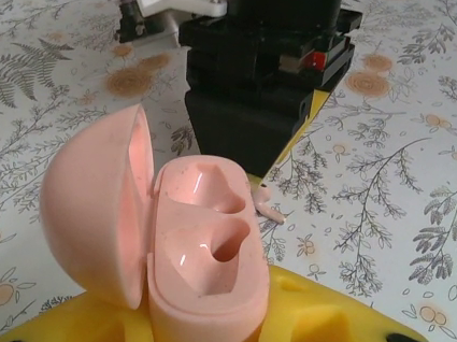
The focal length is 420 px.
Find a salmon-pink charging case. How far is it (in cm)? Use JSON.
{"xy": [177, 233], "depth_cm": 7.8}
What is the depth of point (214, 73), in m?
0.21
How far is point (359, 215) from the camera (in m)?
0.28
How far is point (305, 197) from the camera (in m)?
0.29
